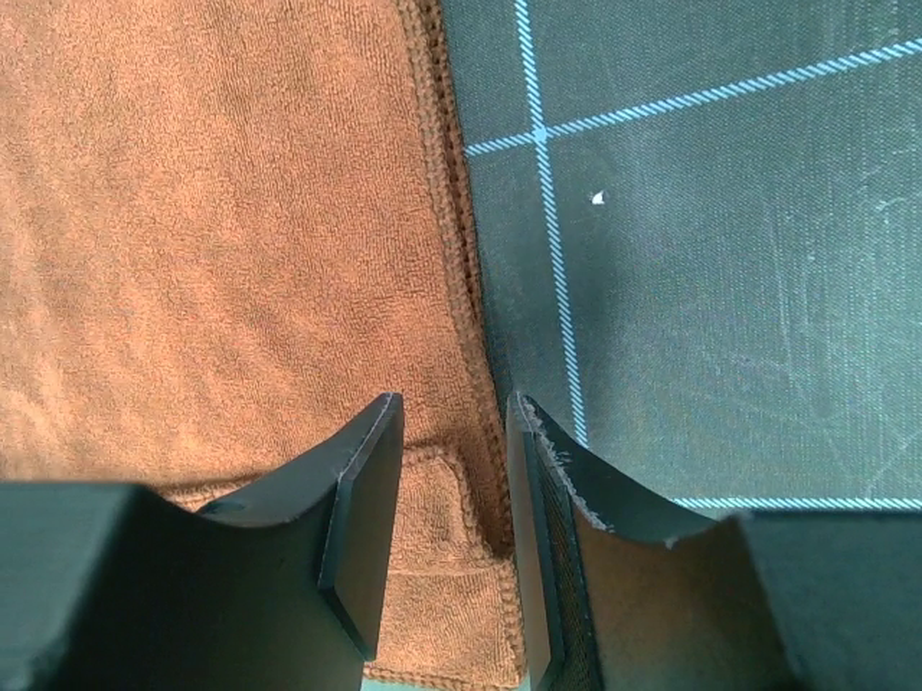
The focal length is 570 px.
> Check whether the rust-brown towel at pixel column 238, row 258 lies right of the TCP. Return a boolean.
false
> Find the depth of the rust-brown towel at pixel column 238, row 258. Give it in mm. Number only.
196
